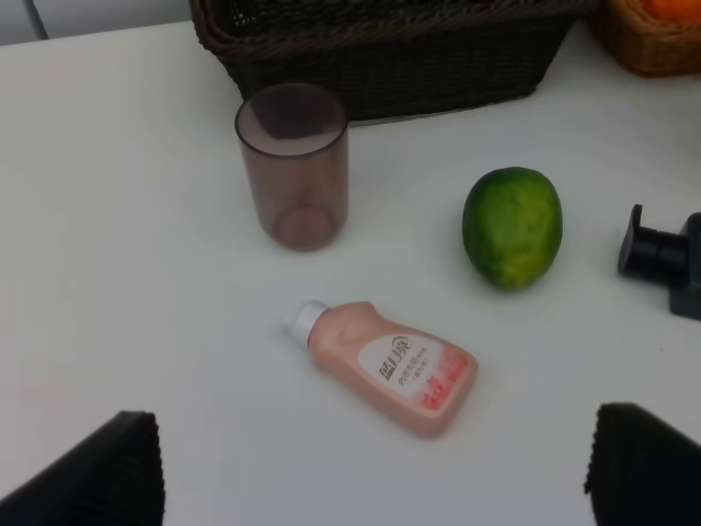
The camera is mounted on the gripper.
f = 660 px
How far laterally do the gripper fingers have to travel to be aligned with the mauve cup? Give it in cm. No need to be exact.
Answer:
Left: 4 cm
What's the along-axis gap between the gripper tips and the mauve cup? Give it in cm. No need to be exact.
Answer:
28 cm
